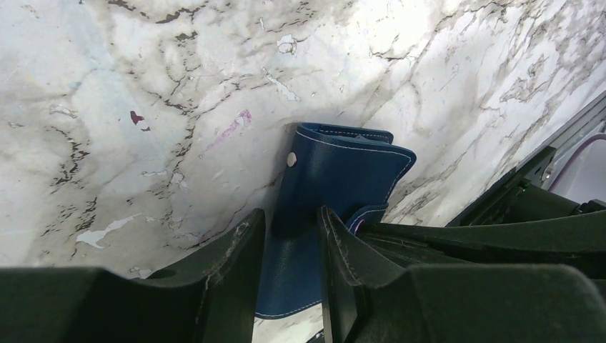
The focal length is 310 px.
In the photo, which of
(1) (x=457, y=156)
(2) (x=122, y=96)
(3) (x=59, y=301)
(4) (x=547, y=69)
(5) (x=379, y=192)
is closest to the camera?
(3) (x=59, y=301)

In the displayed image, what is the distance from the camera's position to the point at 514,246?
0.434 feet

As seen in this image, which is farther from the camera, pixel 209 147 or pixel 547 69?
pixel 547 69

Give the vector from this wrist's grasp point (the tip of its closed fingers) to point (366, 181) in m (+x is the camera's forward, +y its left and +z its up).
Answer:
(0.010, -0.038, 0.015)

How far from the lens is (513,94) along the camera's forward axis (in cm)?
26.9

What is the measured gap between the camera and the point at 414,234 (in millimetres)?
156

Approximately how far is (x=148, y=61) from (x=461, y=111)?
209mm

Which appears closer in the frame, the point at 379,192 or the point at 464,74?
the point at 379,192

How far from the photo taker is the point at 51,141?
0.090 metres

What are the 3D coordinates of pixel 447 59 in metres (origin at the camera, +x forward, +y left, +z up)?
(0.188, -0.087, 0.071)

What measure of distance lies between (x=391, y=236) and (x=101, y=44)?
146 mm

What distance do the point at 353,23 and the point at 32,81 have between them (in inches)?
4.55

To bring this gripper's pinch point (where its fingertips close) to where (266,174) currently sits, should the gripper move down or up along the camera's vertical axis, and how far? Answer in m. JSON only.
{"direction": "up", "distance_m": 0.019}

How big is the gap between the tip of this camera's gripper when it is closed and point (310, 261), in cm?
3.1

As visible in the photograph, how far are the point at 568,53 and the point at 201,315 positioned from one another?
400mm

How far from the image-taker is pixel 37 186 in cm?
9.3

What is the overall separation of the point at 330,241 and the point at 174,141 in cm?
6.6

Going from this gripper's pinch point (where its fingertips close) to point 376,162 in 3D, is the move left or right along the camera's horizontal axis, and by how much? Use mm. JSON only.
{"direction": "right", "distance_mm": 43}

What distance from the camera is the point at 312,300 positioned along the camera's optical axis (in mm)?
177

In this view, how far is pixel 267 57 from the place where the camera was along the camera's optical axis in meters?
0.119

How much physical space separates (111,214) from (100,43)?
0.057 m

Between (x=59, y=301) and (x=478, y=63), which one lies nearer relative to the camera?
(x=59, y=301)

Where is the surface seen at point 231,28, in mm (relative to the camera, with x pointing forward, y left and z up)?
(106, 26, 51)

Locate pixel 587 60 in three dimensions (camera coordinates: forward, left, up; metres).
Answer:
(0.346, -0.318, 0.130)

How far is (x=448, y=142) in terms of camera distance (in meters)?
0.236

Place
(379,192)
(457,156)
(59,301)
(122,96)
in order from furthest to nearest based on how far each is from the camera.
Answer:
(457,156) > (379,192) > (122,96) > (59,301)

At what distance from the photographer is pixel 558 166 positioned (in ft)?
1.552
